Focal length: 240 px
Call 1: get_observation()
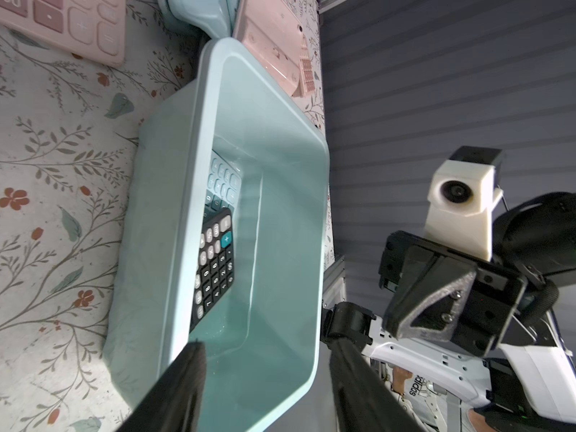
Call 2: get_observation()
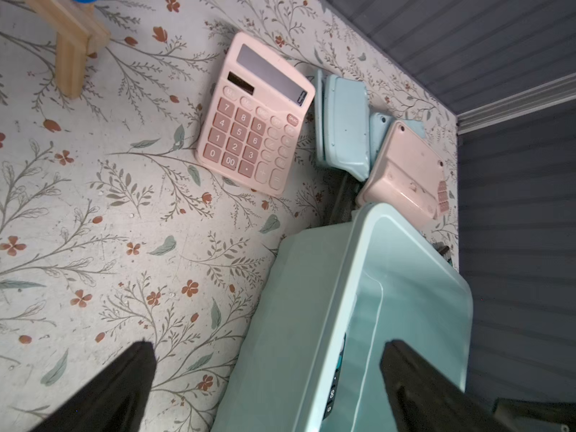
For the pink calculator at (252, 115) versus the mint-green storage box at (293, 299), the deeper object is the pink calculator.
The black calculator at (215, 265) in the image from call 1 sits 0.303 meters from the camera.
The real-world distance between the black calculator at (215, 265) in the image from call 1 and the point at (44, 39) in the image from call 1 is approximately 0.254 meters.
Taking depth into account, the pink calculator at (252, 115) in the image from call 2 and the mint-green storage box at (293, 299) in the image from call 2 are 0.198 meters apart.
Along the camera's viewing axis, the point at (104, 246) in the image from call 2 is 0.204 meters out.
